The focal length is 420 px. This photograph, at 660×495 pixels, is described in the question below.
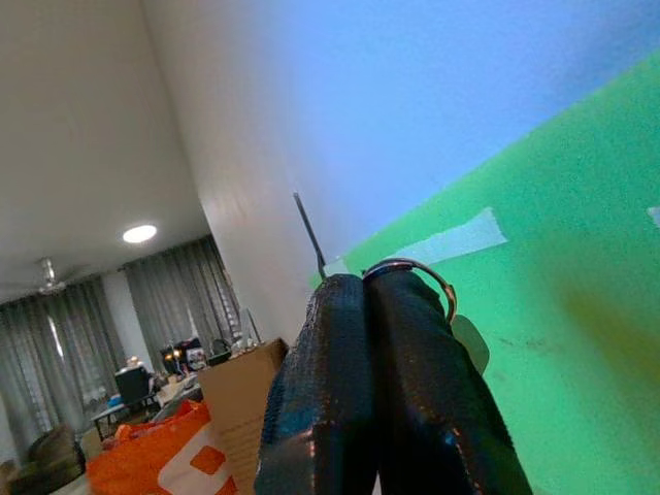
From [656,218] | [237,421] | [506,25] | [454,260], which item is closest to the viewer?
[656,218]

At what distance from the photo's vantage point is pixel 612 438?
0.437ft

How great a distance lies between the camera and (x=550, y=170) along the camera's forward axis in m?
0.126

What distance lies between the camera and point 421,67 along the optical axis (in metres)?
0.179

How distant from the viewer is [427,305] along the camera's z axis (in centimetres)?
7.9

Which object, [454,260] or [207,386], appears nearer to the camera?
[454,260]

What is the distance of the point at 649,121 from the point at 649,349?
6.0 cm

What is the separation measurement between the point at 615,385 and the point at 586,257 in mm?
41

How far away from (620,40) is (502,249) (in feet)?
0.251

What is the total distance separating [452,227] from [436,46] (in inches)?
2.92

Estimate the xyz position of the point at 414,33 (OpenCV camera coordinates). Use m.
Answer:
(0.036, -0.089, 0.177)

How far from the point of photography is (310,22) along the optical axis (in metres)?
0.279

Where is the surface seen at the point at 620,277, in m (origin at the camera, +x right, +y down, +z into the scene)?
(0.079, 0.010, 0.113)

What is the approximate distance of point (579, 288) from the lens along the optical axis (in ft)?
0.416

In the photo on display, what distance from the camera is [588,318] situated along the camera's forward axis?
0.127 m

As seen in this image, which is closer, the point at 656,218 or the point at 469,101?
the point at 656,218

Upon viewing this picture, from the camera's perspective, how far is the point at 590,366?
0.132 m

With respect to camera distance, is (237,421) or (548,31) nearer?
(548,31)

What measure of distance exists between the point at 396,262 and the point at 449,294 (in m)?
0.031

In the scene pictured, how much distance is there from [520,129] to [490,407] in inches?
4.02

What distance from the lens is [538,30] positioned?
119mm

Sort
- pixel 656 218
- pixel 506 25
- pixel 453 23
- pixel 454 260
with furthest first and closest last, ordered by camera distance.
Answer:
pixel 454 260, pixel 453 23, pixel 506 25, pixel 656 218

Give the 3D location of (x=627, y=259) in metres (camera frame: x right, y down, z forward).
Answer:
(0.079, 0.005, 0.110)
